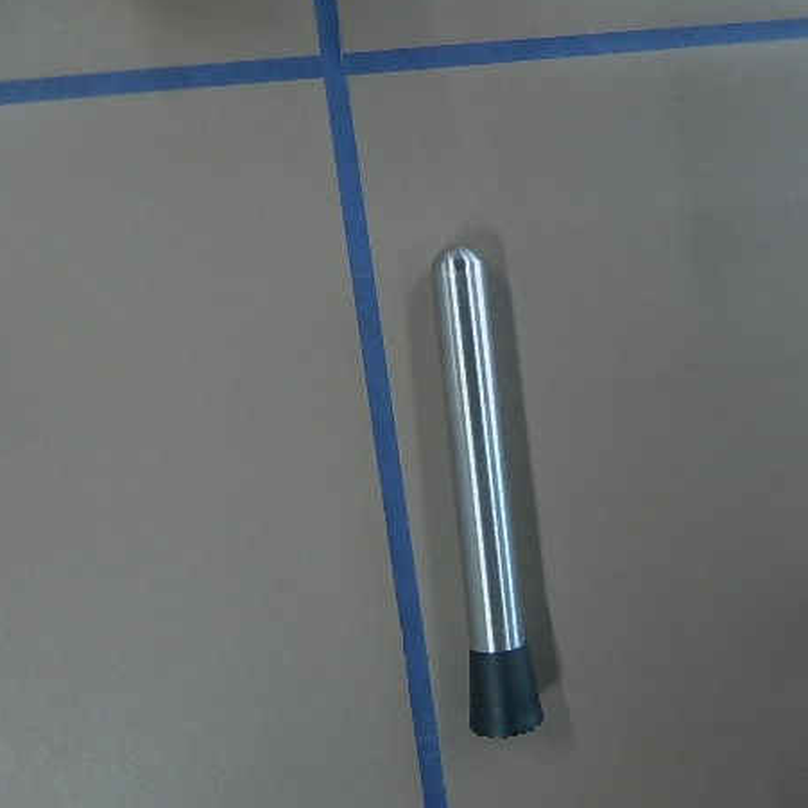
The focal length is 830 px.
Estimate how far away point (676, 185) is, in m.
0.388
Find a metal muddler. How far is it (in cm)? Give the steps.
Location: (504, 696)
Edge pixels: (468, 248), (507, 736)
Apparent span = √((507 − 468)² + (736 − 248)²) = 490 px
Actual span ≈ 20.9 cm
Distance = focal length × actual span / apparent span = 830 × 20.9 / 490 = 35.4 cm
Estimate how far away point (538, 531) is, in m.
0.378
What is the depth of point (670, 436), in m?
0.387
